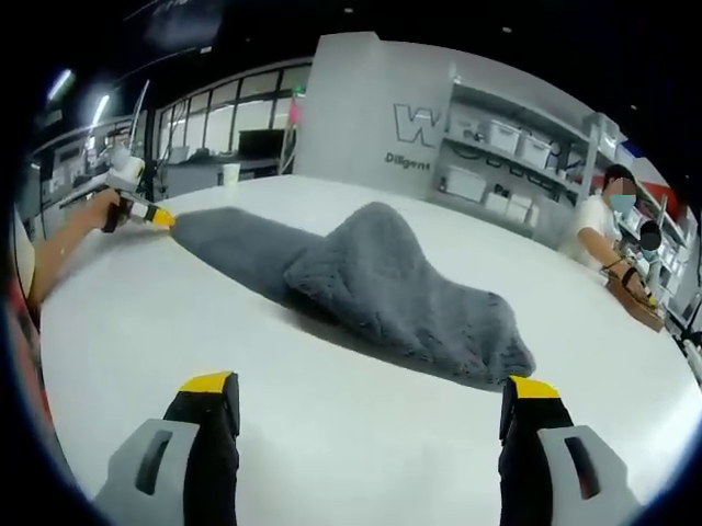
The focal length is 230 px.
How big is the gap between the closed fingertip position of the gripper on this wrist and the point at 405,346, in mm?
76

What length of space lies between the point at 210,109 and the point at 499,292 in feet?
18.395

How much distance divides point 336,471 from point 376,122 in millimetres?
2878

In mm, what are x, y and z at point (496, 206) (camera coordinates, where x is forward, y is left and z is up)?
(1997, -1340, 670)

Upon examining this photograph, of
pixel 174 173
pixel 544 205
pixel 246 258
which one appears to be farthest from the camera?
pixel 174 173

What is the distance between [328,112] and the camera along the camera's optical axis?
7.459 ft

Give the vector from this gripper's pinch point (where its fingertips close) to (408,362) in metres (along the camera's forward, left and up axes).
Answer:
(0.066, -0.029, -0.024)

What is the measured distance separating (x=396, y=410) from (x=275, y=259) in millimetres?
232

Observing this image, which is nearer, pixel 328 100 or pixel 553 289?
pixel 553 289

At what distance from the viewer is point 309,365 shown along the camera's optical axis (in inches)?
6.80

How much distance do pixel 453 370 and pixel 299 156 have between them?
298.5 centimetres

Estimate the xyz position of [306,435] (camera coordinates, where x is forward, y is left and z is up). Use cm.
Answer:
(12.0, 3.6, -10.5)

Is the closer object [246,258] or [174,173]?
[246,258]

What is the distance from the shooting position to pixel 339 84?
2083mm

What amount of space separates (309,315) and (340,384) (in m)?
0.084

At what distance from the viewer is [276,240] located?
33.4 centimetres

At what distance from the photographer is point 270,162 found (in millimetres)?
2406

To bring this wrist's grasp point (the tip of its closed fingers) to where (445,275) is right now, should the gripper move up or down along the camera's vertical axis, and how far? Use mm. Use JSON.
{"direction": "up", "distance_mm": 51}

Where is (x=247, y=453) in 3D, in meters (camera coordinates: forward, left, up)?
(0.097, 0.071, -0.111)

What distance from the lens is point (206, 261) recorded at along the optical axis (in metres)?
0.274

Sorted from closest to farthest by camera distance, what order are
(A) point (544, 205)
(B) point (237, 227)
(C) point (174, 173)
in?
(B) point (237, 227) → (A) point (544, 205) → (C) point (174, 173)

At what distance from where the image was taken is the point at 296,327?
208 millimetres

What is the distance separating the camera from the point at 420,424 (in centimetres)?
13.8

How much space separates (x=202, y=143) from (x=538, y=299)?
566.1 cm

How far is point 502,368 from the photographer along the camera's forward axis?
183 millimetres

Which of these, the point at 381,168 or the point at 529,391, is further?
the point at 381,168

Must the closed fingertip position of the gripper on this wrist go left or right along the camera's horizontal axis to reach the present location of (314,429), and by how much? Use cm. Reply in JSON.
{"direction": "left", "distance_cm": 4.3}
